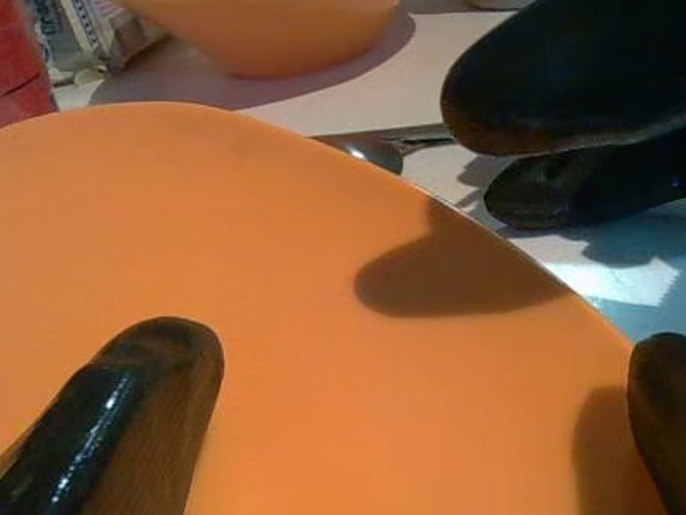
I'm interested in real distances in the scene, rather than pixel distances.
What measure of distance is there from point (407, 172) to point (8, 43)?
208 millimetres

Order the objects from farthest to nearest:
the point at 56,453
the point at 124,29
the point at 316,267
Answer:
the point at 124,29 > the point at 316,267 > the point at 56,453

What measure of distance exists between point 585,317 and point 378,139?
15.1cm

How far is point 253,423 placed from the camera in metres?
0.11

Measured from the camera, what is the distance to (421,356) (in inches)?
4.47

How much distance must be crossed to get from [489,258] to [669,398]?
1.92 inches

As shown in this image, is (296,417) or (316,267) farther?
(316,267)

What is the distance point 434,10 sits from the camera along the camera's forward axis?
406 millimetres

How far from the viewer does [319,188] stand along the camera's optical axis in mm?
143

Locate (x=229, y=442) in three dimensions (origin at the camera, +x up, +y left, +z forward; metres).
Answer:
(-0.030, 0.018, 0.103)

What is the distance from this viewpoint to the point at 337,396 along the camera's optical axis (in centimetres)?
10.9

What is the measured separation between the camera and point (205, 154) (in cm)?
15.4

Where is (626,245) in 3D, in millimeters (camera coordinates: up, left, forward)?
(3, -76, 170)

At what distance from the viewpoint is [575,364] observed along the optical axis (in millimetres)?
105

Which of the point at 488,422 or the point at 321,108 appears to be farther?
the point at 321,108

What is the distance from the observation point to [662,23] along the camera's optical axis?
0.304 feet

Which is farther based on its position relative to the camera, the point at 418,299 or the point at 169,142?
the point at 169,142

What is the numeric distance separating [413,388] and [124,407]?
0.175ft

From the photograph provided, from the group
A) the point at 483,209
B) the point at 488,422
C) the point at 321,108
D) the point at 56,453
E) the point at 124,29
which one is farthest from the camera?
the point at 124,29

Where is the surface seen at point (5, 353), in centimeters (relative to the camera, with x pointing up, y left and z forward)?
(-1.8, 6.3, 12.3)

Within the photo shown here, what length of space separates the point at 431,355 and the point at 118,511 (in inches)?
2.44

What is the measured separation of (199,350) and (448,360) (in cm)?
4.4

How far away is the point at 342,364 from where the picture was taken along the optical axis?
0.11 m
